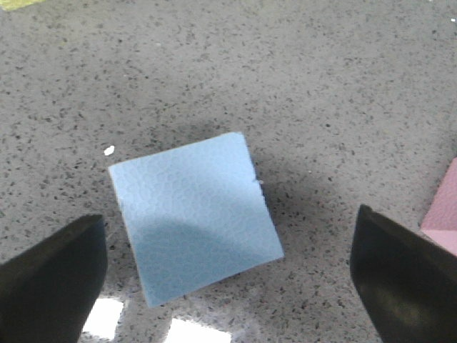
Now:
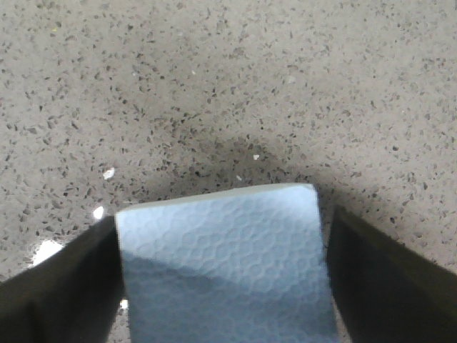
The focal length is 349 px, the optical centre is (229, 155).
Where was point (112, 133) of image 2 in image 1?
[110, 120]
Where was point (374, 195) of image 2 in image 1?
[314, 160]
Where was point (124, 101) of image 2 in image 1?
[118, 96]
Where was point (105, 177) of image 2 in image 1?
[106, 153]
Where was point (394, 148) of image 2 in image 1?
[327, 125]
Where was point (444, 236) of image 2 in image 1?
[371, 190]
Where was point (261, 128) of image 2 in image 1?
[225, 113]
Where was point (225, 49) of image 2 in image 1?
[194, 55]
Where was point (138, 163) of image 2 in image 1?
[132, 142]
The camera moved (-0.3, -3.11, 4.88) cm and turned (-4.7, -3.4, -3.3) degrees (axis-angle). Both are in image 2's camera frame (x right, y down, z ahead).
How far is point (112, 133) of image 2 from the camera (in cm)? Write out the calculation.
In image 1: (110, 120)
Lens distortion: small
Corrected for the turn = (110, 120) rotated by (4.7, 3.4, 3.3) degrees = (134, 85)
Parallax in y = 85 - 133 = -48 px
Pixels from centre = 85 - 155 = -70 px
Depth = (focal length * move down - pixels from centre * move ahead) / parallax = (349 * (-3.11) - (-70) * 4.88) / (-48) = (-1085.39 - (-341.6)) / (-48) = -743.79 / (-48) = 15.5 cm
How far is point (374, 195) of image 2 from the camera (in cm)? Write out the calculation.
In image 1: (314, 160)
Lens distortion: small
Corrected for the turn = (314, 160) rotated by (4.7, 3.4, 3.3) degrees = (337, 137)
Parallax in y = 137 - 195 = -58 px
Pixels from centre = 137 - 155 = -18 px
Depth = (focal length * move down - pixels from centre * move ahead) / parallax = (349 * (-3.11) - (-18) * 4.88) / (-58) = (-1085.39 - (-87.84)) / (-58) = -997.55 / (-58) = 17.2 cm
